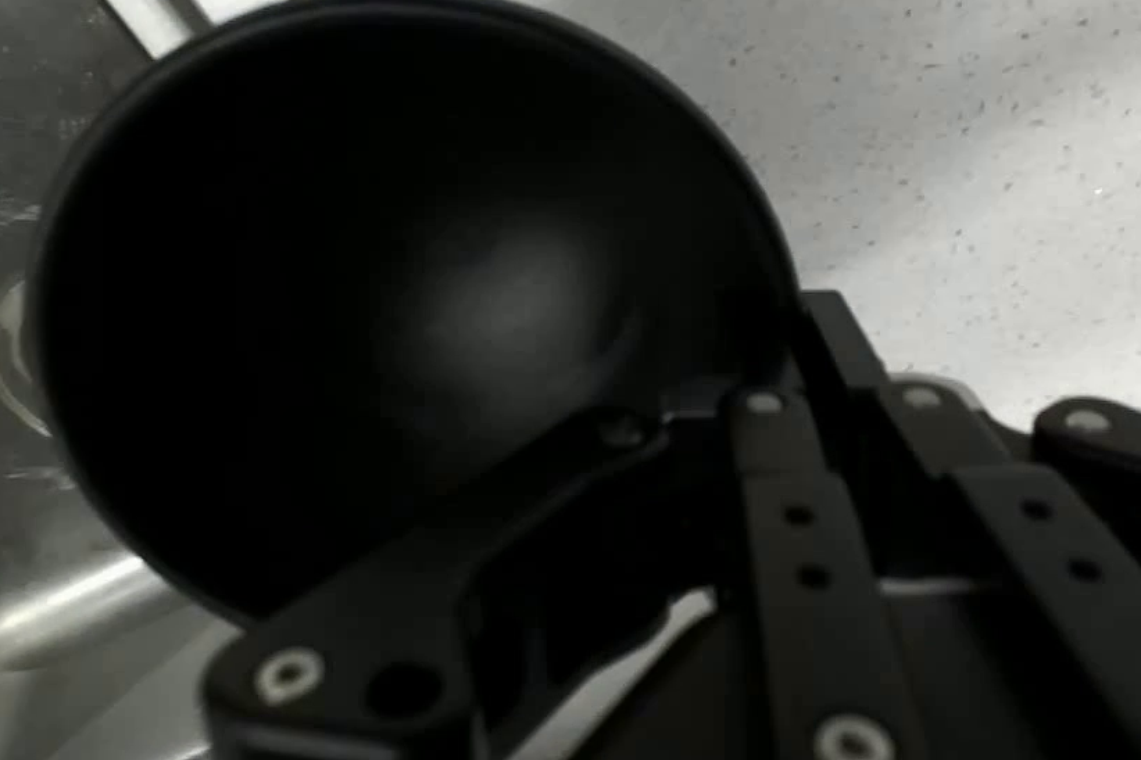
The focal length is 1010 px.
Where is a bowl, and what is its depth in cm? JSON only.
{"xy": [357, 276], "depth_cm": 19.7}
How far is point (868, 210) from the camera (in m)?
0.330
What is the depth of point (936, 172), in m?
0.325
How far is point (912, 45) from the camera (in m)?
0.301
